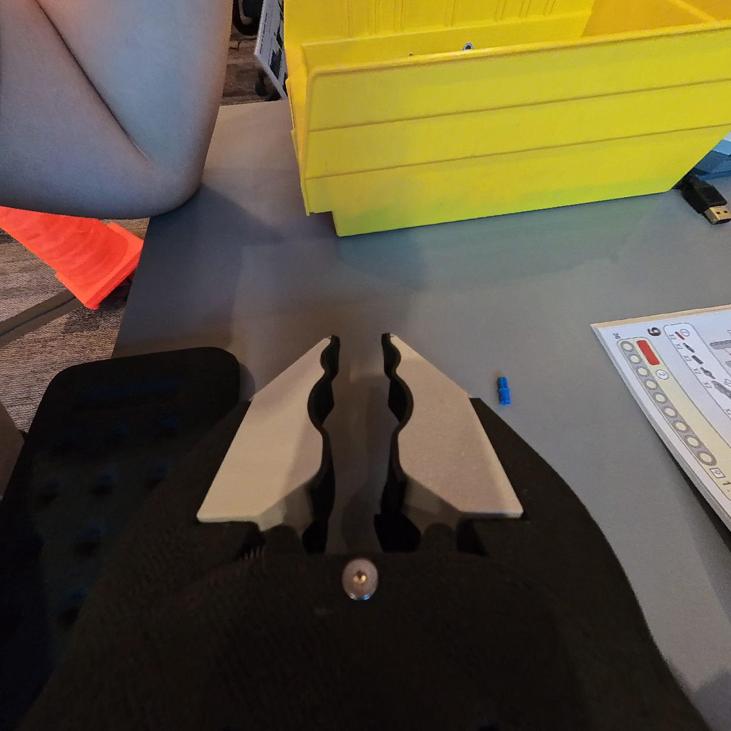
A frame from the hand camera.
Distance from the spot at (x=345, y=537) to the spot at (x=463, y=42)?
A. 41.7 cm B. 19.2 cm
-> A
Taking depth into account, what's the distance between the spot at (x=266, y=8) and the spot at (x=447, y=509)?
A. 138.1 cm B. 81.9 cm
-> A
How far does the spot at (x=345, y=537) lie from the point of view of this shot?
A. 26.9 cm B. 14.1 cm C. 7.4 cm
-> B
Is the spot at (x=447, y=509) nearer to the camera than the spot at (x=26, y=161), or the other way round?
A. the spot at (x=447, y=509) B. the spot at (x=26, y=161)
-> A
Depth ordering question: the spot at (x=266, y=8) in front of the spot at (x=188, y=254) relative to the camera?
A. Yes B. No
-> B
The spot at (x=463, y=42) and the spot at (x=179, y=439): which one is nearer to the camera?
A. the spot at (x=463, y=42) B. the spot at (x=179, y=439)
-> B
